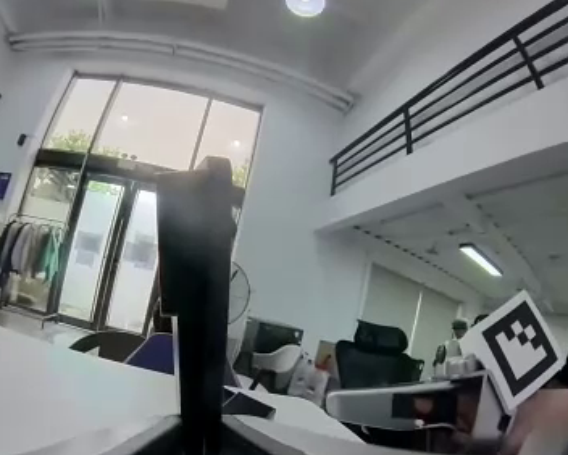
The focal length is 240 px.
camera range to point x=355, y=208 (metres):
3.34
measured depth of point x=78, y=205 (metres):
2.89
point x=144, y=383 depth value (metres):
0.43
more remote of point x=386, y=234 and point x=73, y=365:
point x=386, y=234
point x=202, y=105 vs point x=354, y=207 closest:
point x=354, y=207
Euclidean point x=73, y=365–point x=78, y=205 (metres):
3.65
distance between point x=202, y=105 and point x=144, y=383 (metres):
4.72
